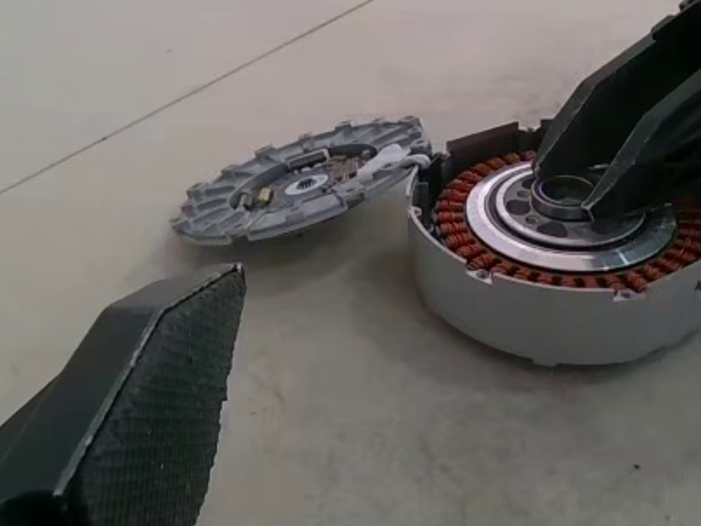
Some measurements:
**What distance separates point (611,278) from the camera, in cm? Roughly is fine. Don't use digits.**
seventeen centimetres

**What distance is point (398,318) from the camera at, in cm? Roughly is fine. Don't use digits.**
twenty centimetres

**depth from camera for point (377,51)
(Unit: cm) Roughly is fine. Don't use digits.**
thirty-nine centimetres

